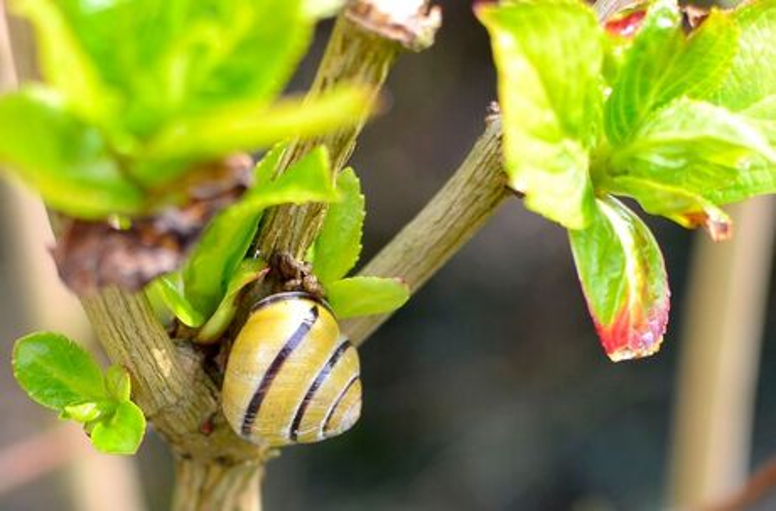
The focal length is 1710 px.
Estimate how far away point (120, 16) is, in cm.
18.5
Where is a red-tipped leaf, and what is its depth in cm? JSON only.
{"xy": [623, 280], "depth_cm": 23.3}
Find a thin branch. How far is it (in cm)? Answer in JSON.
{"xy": [441, 225], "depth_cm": 25.2}
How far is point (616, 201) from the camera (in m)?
0.238
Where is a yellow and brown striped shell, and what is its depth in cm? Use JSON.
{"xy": [291, 375], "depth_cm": 23.9}
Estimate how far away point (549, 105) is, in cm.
21.8
